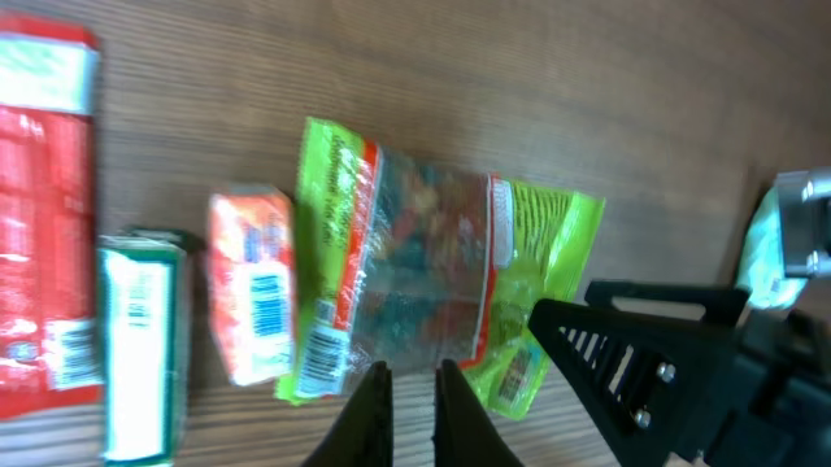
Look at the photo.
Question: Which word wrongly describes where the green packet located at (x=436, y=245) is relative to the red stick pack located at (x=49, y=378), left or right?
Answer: left

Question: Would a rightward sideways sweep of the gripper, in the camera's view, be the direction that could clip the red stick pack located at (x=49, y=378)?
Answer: no

